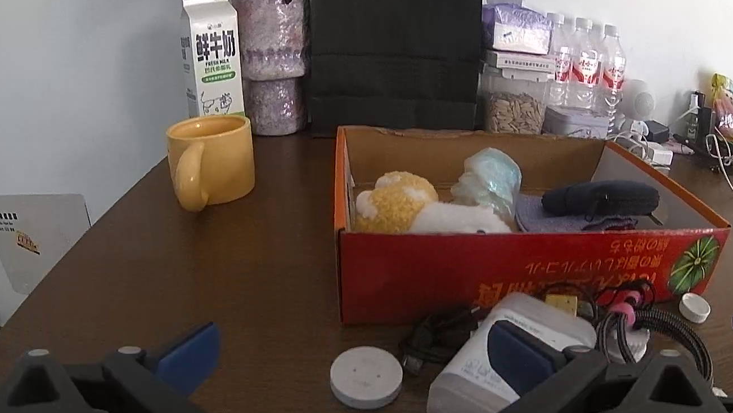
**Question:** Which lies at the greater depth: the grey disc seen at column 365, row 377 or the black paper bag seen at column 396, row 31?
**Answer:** black paper bag

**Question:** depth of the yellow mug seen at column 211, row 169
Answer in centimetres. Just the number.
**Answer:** 40.7

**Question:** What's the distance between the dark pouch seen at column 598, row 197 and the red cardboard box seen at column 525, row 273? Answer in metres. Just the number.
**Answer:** 0.107

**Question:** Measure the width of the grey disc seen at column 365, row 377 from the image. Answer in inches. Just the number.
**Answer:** 1.6

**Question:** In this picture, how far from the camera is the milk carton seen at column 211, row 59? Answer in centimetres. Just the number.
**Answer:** 53.6

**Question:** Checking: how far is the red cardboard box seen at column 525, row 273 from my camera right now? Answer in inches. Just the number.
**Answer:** 9.8

